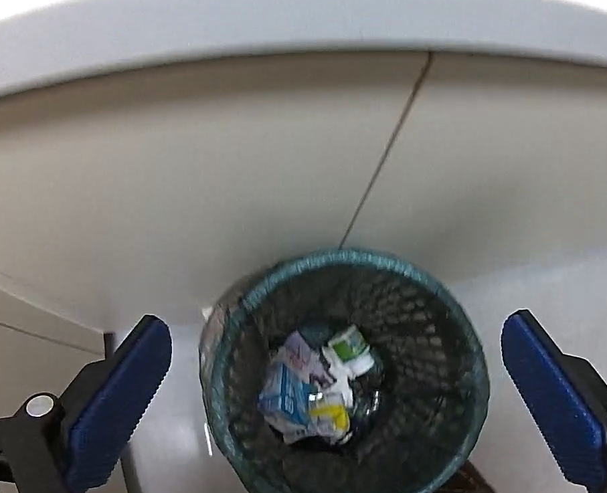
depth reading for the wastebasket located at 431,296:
42.1 cm.
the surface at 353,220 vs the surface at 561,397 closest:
The surface at 561,397.
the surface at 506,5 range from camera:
12.8 cm.
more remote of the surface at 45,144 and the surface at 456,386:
The surface at 456,386.
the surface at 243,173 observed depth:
26.8 cm.
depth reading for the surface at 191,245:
37.4 cm.
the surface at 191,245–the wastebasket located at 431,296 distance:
25.0 cm.
